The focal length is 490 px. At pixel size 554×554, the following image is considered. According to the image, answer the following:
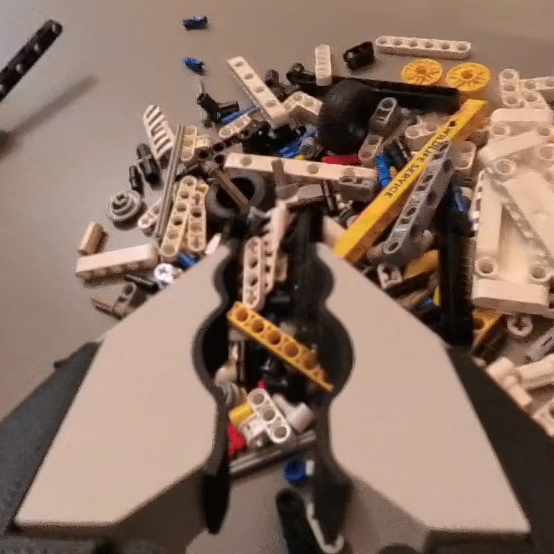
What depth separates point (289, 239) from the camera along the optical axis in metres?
0.196

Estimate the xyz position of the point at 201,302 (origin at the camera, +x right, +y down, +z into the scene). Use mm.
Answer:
(-16, 6, 105)

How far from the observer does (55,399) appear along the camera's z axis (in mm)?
81

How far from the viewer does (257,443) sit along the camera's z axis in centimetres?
16.1

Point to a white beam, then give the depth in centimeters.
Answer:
(255,269), 19.1 centimeters

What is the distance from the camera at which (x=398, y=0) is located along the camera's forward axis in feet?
0.921

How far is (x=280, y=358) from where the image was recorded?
0.563 feet

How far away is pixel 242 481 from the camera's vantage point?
16.4 centimetres

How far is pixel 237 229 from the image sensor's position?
0.651ft

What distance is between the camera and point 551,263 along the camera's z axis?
159mm

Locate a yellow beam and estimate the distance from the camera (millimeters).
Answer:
(280,345), 170 millimeters

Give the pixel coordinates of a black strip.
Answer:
[302, 262]

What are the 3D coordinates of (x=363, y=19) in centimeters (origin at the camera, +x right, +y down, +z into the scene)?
(4.7, -14.3, 28.0)
